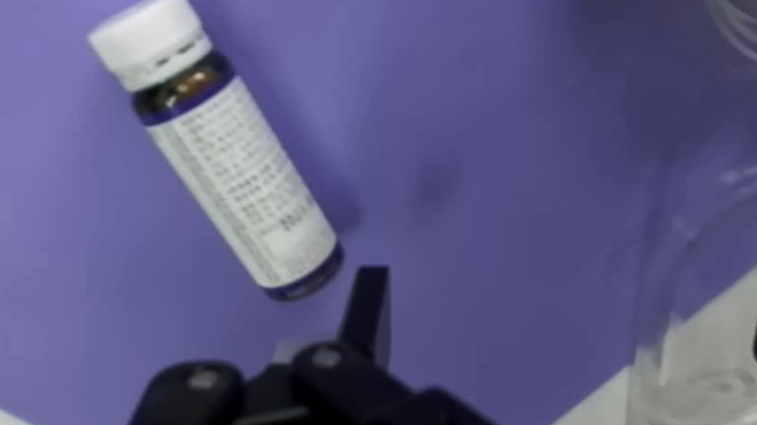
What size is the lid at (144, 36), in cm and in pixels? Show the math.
True size ≈ 2.2 cm
Edge pixels: (106, 65), (190, 3)
Apparent size = √((190 − 106)² + (65 − 3)²) = 104 px
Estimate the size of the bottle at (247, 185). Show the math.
True size ≈ 8.0 cm
Edge pixels: (129, 7), (316, 288)
Apparent size = √((316 − 129)² + (288 − 7)²) = 338 px
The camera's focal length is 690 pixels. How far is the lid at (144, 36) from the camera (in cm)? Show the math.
Depth = focal length × true size / apparent size = 690 × 2.2 / 104 = 14.6 cm
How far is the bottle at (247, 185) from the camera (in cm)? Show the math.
Depth = focal length × true size / apparent size = 690 × 8.0 / 338 = 16.3 cm
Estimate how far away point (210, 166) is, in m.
0.159
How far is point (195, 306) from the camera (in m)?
0.199
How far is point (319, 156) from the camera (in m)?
0.185
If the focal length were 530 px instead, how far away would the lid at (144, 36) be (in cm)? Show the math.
Depth = focal length × true size / apparent size = 530 × 2.2 / 104 = 11.2 cm
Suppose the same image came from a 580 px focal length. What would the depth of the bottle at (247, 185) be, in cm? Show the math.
Depth = focal length × true size / apparent size = 580 × 8.0 / 338 = 13.7 cm
